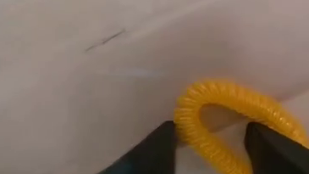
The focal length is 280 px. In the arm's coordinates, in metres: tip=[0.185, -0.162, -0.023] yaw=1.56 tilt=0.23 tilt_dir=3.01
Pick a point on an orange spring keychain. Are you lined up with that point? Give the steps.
Orange spring keychain: pixel (234, 123)
Spot straight below the gripper: (214, 135)
Offset right in the image ~ 0.007 m
Offset up in the image ~ 0.006 m
Image right, in the arm's axes = (cos(yaw), sin(yaw)) = (cos(1.56), sin(1.56)) = (0.011, 1.000)
Image up, in the arm's axes = (-sin(yaw), cos(yaw)) = (-1.000, 0.011)
Move = offset right * image right + offset up * image up = 0.007 * (0.011, 1.000) + 0.006 * (-1.000, 0.011) = (-0.006, 0.007) m
Target = tip + move = (0.185, -0.162) + (-0.006, 0.007) = (0.179, -0.155) m
Length of the move = sqrt((-0.006)**2 + 0.007**2) = 0.009 m
Lined up (within 0.02 m)? 0.009 < 0.02, so yes
